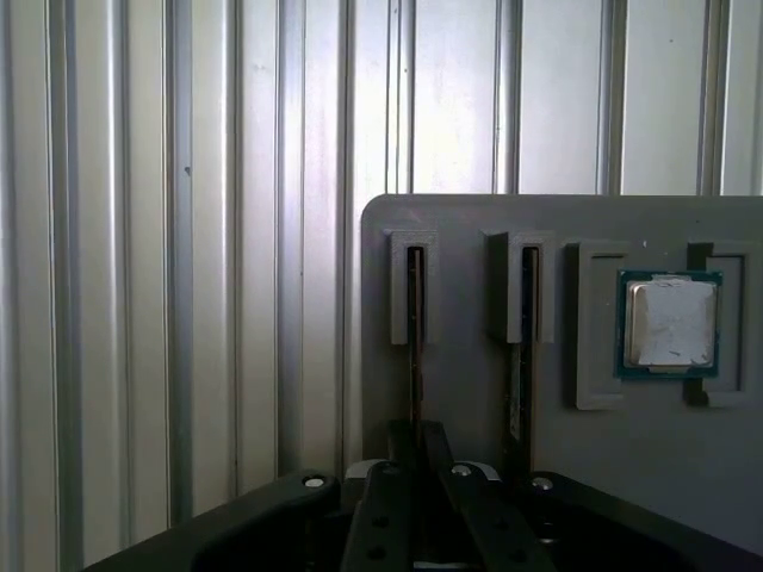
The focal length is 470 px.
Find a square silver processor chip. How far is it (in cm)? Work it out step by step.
Pixel: (671, 310)
Edge pixels: (669, 370), (672, 276)
Apparent span = √((672 - 669)² + (370 - 276)²) = 94 px
True span ≈ 3.2 cm
Depth = focal length · true span / apparent span = 470 · 3.2 / 94 = 16.0 cm
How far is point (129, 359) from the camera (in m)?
0.17
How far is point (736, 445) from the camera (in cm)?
17.3
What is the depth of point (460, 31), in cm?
16.8
